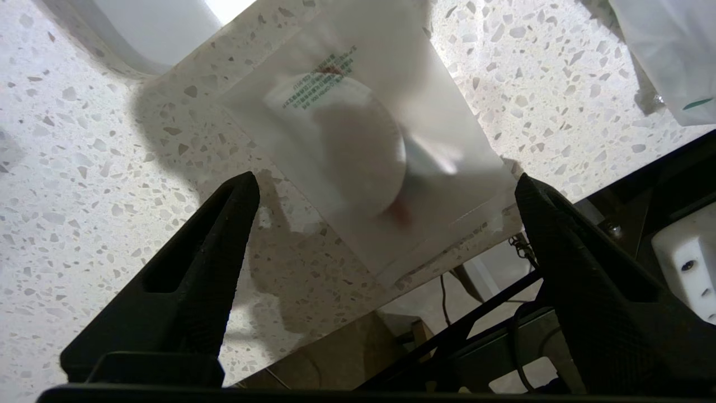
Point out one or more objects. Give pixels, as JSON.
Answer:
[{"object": "flat clear sachet", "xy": [358, 162]}]

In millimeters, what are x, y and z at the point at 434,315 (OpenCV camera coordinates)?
(264, 391, 1289)

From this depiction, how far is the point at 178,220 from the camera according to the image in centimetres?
14.4

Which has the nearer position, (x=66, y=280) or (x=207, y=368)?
(x=207, y=368)

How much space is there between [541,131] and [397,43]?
63 millimetres

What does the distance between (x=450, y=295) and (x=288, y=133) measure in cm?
122.0

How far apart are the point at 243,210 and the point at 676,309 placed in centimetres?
12.0

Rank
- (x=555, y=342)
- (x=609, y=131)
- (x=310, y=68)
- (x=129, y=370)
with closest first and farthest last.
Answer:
1. (x=129, y=370)
2. (x=310, y=68)
3. (x=609, y=131)
4. (x=555, y=342)

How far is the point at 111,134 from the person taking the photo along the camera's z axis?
128 millimetres

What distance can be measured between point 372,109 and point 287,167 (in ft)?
0.117

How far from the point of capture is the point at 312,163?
0.128 metres

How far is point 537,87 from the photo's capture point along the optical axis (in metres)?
0.127

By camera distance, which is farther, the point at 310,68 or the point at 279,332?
the point at 279,332

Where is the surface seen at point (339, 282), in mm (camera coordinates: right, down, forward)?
(-9, 34, 161)

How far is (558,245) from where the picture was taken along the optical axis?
0.110m

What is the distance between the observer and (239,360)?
0.590ft

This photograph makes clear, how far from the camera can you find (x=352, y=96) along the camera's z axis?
4.63 inches

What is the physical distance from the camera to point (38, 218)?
0.462 feet
